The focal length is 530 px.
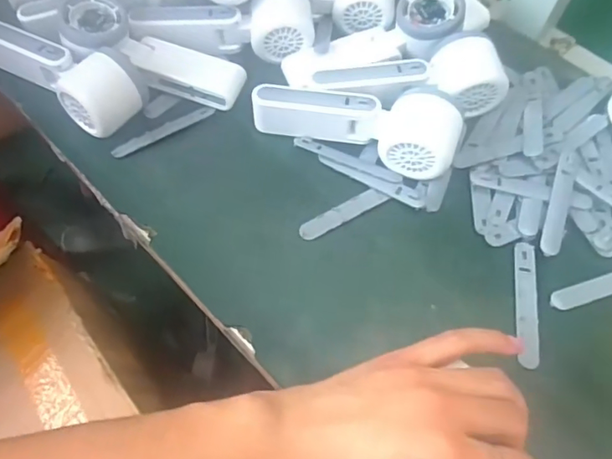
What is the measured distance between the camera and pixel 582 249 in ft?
1.38

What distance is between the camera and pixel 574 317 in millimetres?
396

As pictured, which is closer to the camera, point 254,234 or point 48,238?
point 254,234

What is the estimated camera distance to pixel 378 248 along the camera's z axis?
1.367 feet

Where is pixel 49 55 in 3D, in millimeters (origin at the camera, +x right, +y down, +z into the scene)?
(-214, -145, 426)

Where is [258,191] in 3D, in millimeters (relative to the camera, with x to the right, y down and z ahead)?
(-39, -31, 429)

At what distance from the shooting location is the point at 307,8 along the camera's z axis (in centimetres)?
47.6

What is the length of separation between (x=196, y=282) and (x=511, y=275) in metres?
0.23

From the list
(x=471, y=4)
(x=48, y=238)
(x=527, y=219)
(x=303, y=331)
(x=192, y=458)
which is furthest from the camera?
(x=48, y=238)

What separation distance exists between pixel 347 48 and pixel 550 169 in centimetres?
20.0

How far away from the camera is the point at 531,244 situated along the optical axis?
0.42 metres

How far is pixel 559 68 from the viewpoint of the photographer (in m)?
0.50

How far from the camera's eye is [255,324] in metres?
0.38

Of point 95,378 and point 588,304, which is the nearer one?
point 588,304

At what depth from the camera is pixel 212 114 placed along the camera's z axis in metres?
0.46

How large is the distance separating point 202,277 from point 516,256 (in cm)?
23.8

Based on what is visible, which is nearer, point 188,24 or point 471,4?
point 188,24

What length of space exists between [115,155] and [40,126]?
8.2 cm

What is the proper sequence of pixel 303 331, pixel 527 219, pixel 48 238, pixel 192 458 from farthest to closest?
pixel 48 238, pixel 527 219, pixel 303 331, pixel 192 458

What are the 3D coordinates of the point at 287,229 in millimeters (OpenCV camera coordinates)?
(-15, -1, 416)

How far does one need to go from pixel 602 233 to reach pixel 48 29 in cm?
50.2

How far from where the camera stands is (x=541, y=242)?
0.42 meters

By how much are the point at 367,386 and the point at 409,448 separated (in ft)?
0.13
